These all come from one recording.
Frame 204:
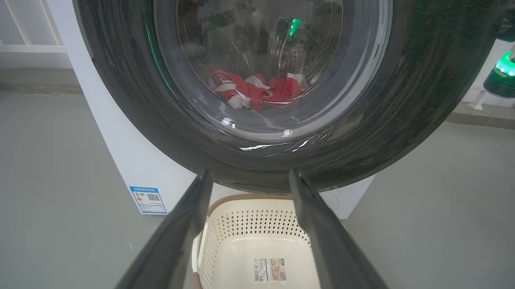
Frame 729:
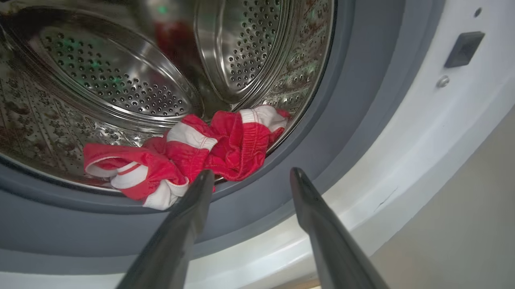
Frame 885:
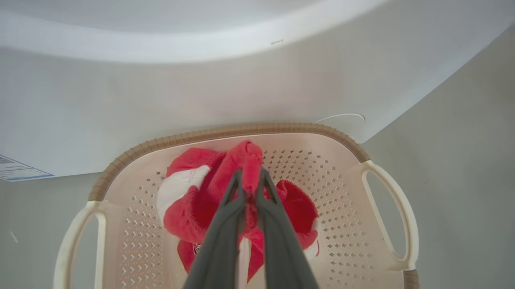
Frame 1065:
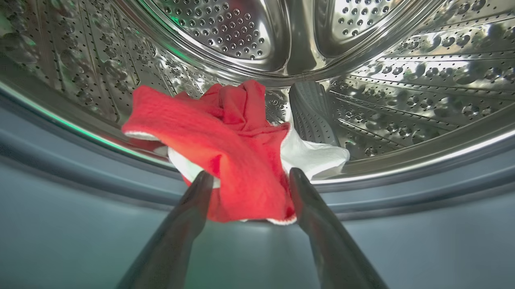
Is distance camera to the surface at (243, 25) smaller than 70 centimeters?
Yes.
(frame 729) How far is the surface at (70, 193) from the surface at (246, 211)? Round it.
Roughly 18 centimeters in a straight line.
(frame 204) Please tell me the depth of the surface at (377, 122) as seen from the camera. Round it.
That's 32 centimeters.
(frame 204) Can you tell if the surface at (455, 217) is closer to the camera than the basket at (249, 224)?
No.
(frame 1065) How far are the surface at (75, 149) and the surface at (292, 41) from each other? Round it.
About 34 centimeters apart.
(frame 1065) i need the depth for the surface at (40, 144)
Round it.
The depth is 11 centimeters.
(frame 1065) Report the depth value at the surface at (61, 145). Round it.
Roughly 12 centimeters from the viewpoint.
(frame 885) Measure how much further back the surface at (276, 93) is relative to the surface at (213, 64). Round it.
It's 5 centimeters deeper.
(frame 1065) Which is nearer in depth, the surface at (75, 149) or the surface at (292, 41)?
Should be the surface at (75, 149).
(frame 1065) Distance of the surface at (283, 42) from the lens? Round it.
Maybe 34 centimeters.
